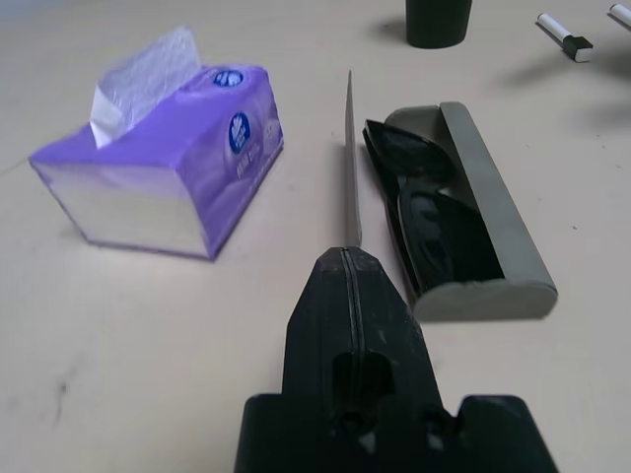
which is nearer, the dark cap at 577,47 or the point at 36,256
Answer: point at 36,256
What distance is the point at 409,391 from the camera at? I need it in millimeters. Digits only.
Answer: 71
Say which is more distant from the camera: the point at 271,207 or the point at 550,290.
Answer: point at 271,207
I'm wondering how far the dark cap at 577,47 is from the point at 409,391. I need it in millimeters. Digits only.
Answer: 382
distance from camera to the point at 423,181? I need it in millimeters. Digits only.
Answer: 211
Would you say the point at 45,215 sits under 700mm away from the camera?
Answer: Yep.
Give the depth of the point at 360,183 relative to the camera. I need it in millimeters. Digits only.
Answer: 250
